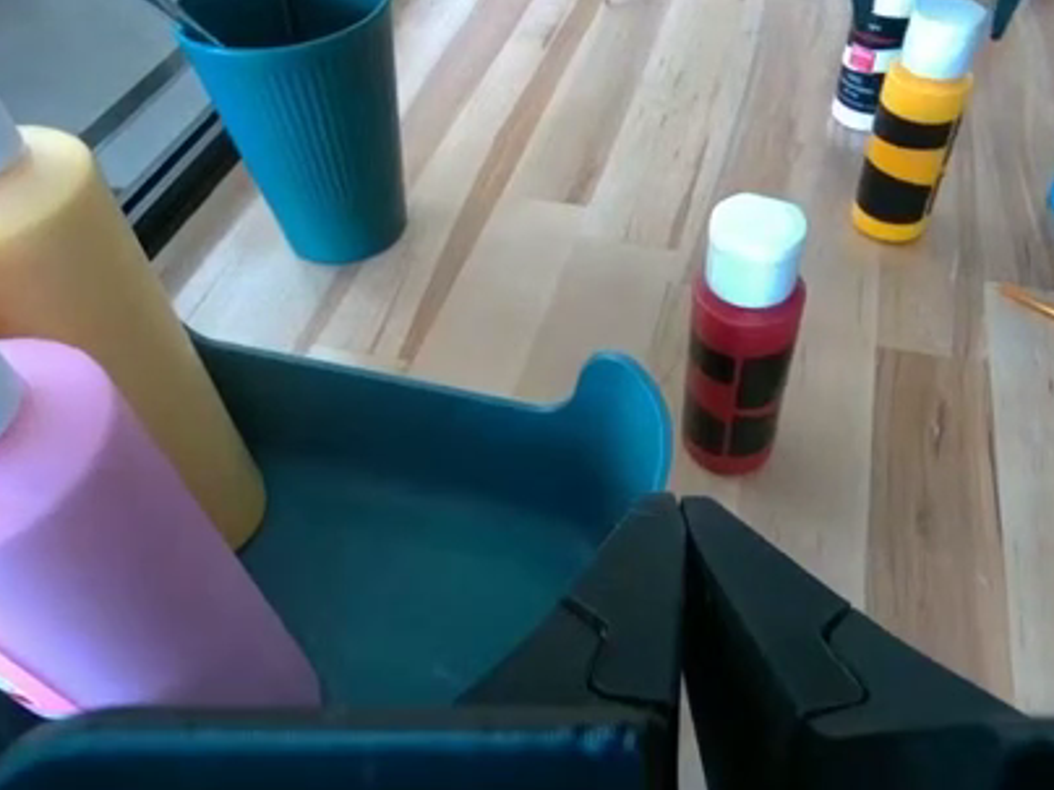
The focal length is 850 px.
Question: Using the small red bottle as the anchor, say whether the teal cup is right or left of it in the image.
Answer: left

Question: I'm curious, is the small red bottle narrower than 0.02 m? True or false?
Answer: false

Question: Assuming the small red bottle stays put, should the teal cup be carried down or up in the picture to reach it?
Answer: down

